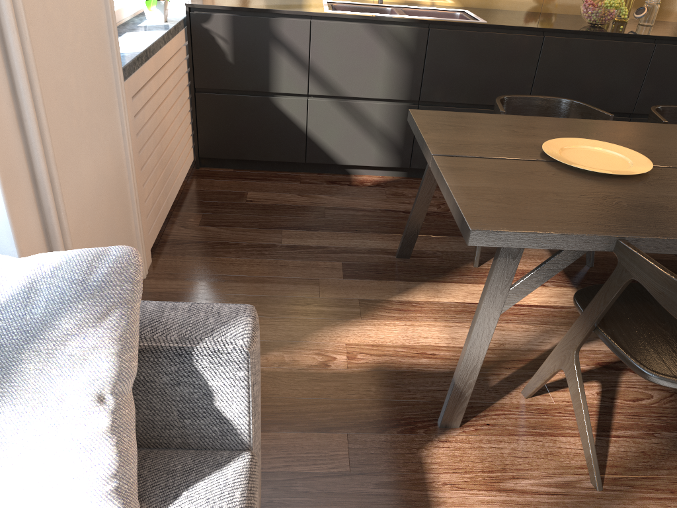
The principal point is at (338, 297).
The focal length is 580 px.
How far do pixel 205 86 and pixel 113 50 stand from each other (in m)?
1.32

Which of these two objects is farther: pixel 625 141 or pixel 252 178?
pixel 252 178

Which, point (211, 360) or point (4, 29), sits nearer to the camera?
point (211, 360)

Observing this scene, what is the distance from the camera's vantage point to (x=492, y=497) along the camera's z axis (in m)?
1.61

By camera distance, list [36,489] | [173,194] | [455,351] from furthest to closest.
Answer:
[173,194] → [455,351] → [36,489]

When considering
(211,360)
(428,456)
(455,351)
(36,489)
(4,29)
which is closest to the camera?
(36,489)

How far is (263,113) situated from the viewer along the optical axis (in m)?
3.31

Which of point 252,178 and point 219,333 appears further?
point 252,178

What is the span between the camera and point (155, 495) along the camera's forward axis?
104cm

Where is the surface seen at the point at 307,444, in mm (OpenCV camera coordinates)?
(-91, 431, 1725)

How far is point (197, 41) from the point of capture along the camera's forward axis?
3.09m

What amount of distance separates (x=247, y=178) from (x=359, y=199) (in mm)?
683

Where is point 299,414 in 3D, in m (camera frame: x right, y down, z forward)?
(-0.12, 0.36, 1.83)

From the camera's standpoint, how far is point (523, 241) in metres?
1.48

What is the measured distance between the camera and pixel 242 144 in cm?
340

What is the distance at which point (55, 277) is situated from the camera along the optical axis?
0.91 m

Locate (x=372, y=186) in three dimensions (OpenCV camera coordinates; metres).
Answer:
(0.20, -0.66, 3.44)

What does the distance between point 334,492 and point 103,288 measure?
0.94m

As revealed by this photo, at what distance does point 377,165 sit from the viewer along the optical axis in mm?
3508

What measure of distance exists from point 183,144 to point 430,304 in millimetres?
1648

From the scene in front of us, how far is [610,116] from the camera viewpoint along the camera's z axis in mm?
2538

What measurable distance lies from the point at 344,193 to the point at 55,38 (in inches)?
77.4

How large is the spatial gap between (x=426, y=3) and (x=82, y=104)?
2679 mm
